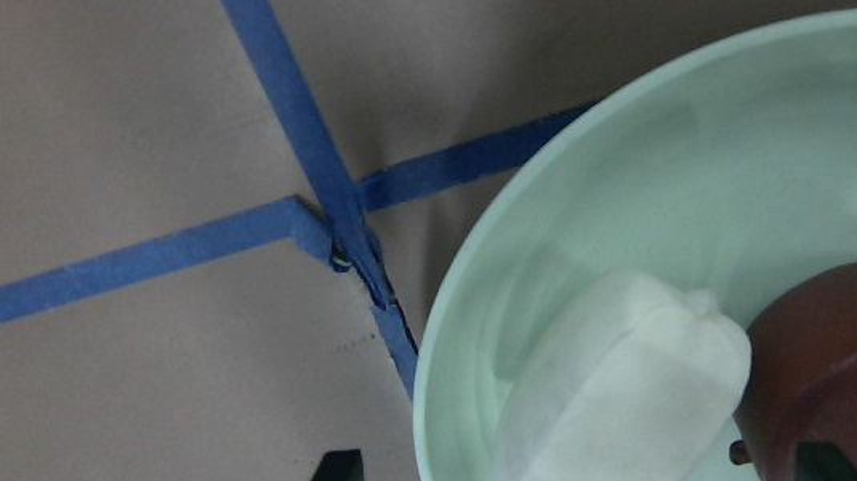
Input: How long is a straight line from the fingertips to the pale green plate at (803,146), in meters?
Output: around 0.090m
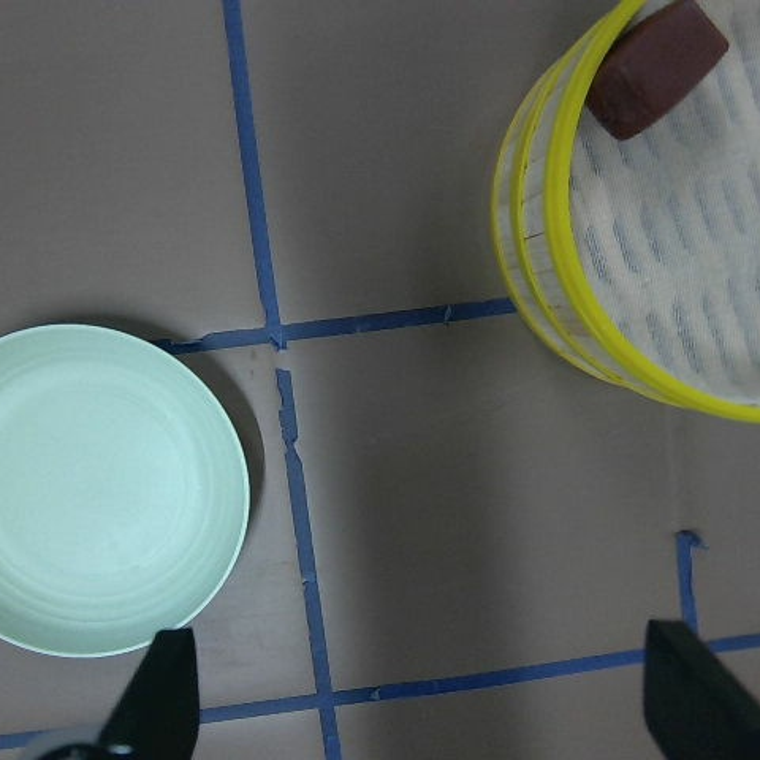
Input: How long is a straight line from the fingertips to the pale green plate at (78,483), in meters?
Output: around 0.345m
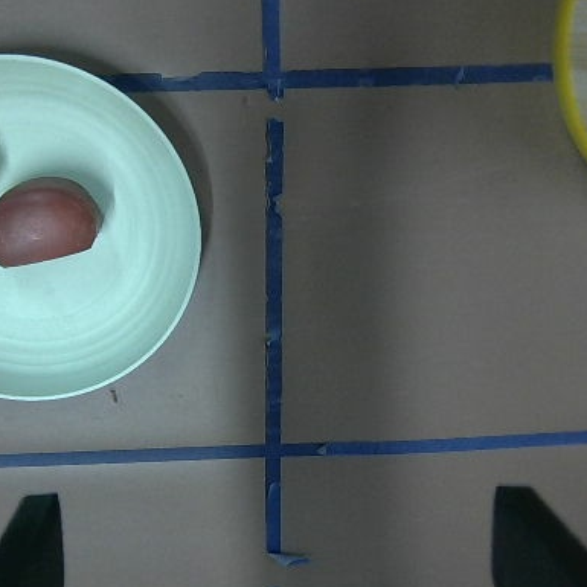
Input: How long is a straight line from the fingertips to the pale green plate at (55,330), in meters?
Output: around 0.298m
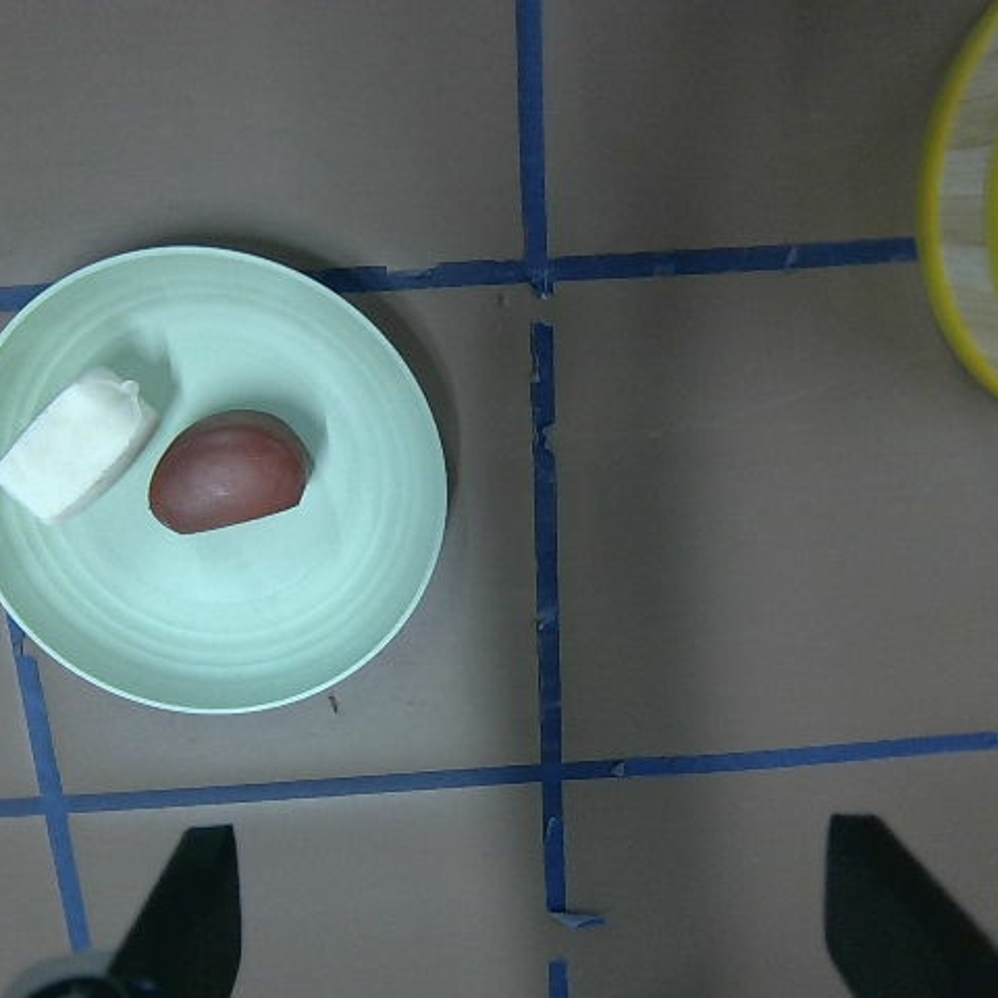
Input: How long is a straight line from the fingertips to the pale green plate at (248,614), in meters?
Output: around 0.297m
